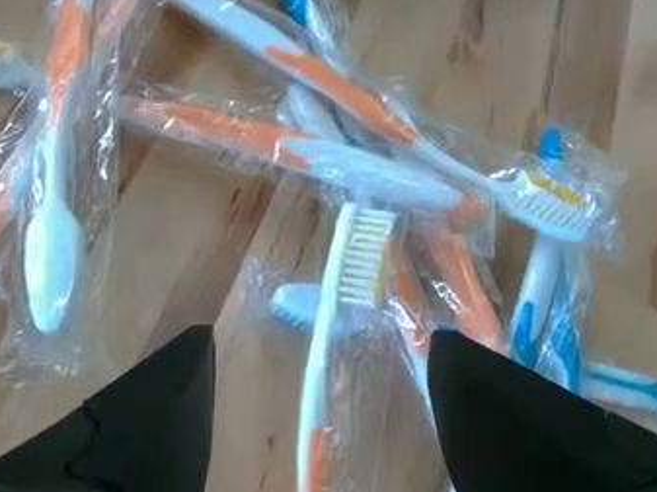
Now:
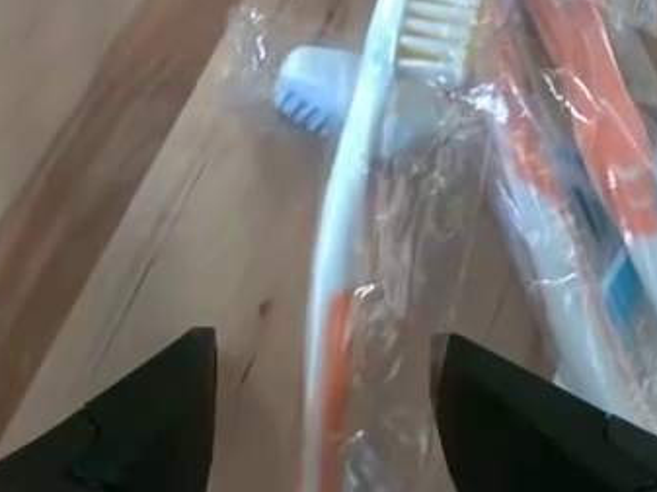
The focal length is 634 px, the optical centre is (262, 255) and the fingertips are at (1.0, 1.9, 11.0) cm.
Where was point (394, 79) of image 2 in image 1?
[337, 307]
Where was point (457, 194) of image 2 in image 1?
[379, 369]
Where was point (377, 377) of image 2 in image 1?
[338, 484]
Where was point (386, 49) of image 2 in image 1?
[332, 292]
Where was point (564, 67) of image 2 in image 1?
[443, 281]
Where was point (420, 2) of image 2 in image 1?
[348, 268]
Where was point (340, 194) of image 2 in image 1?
[313, 370]
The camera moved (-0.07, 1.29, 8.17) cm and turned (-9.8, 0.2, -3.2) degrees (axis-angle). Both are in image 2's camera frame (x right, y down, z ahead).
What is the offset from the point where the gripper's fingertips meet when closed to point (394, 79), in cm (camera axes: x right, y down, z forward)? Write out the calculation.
Match in image 1: (337, 307)
Lens distortion: small
With the camera's turn undone = (337, 307) rotated by (9.8, -0.2, 3.2) degrees = (335, 202)
Shift in y = 202 - 79 = 123 px
Pixels from centre = 202 - 255 = -53 px
Depth = (focal length · move down - pixels from centre · move ahead) / shift = (634 · 1.29 - (-53) · 8.17) / 123 = (817.86 - (-433.01)) / 123 = 1250.87 / 123 = 10.2 cm
Right of the camera = (x - centre x) · depth / focal length = (394 - 262) · 10.2 / 634 = 2.1 cm
Down from the camera = (y - centre y) · depth / focal length = (79 - 255) · 10.2 / 634 = -2.8 cm
From the fingertips = (right, down, depth) - fingertips = (2.1, -2.8, 10.2) - (1.0, 1.9, 11.0) = (1.1, -4.7, -0.8) cm
Between the fingers? no
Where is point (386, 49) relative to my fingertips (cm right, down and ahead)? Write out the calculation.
Match in image 1: (332, 292)
Lens distortion: small
With the camera's turn undone = (332, 292) rotated by (9.8, -0.2, 3.2) degrees = (331, 187)
Shift in y = 187 - 49 = 138 px
Pixels from centre = 187 - 255 = -68 px
Depth = (focal length · move down - pixels from centre · move ahead) / shift = (634 · 1.29 - (-68) · 8.17) / 138 = (817.86 - (-555.56)) / 138 = 1373.42 / 138 = 10.0 cm
Right of the camera = (x - centre x) · depth / focal length = (386 - 262) · 10.0 / 634 = 2.0 cm
Down from the camera = (y - centre y) · depth / focal length = (49 - 255) · 10.0 / 634 = -3.2 cm
From the fingertips = (right, down, depth) - fingertips = (2.0, -3.2, 10.0) - (1.0, 1.9, 11.0) = (1.0, -5.1, -1.0) cm
Between the fingers? no
